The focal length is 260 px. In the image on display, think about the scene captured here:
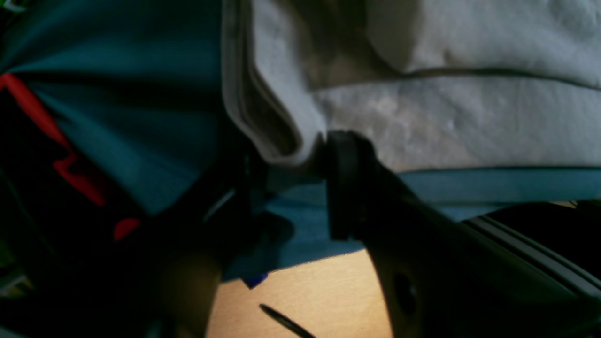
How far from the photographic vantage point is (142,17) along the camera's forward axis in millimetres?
89

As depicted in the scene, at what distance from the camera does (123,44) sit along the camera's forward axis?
3.46 inches
